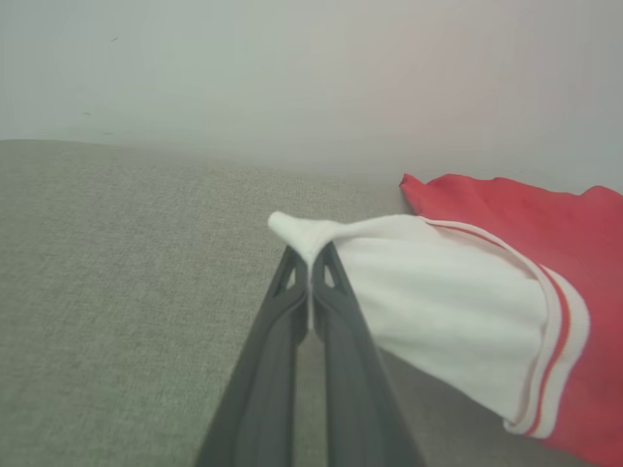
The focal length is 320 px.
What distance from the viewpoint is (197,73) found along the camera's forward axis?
1.393 feet

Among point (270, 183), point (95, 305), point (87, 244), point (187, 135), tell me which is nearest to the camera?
point (95, 305)

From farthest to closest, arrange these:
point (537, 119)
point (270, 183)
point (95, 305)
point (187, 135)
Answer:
point (187, 135), point (537, 119), point (270, 183), point (95, 305)

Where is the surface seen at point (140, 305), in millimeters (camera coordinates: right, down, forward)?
(-99, 41, 187)

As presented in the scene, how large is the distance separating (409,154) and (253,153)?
0.240 m

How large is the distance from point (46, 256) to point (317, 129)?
35.3 cm

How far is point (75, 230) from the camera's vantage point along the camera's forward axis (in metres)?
0.226

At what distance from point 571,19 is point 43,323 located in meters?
0.563

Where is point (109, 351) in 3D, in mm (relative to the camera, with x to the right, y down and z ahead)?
(-103, 60, 165)

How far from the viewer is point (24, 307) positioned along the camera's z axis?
17.6cm

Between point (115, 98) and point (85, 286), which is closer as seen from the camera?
point (85, 286)

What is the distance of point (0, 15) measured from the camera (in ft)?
1.300

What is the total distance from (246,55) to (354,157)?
8.08 inches

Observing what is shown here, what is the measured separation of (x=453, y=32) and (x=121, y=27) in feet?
1.368

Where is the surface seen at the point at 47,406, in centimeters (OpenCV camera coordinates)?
(-11.9, 7.8, 14.3)

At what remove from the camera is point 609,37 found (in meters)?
0.340

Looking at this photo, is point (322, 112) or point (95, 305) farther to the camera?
point (322, 112)

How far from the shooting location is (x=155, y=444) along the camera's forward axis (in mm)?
138

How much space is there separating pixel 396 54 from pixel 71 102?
18.76 inches

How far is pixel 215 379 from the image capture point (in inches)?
6.34

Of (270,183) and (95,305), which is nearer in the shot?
(95,305)

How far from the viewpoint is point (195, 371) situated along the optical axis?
16.2cm

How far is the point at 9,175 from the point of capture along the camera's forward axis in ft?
0.885
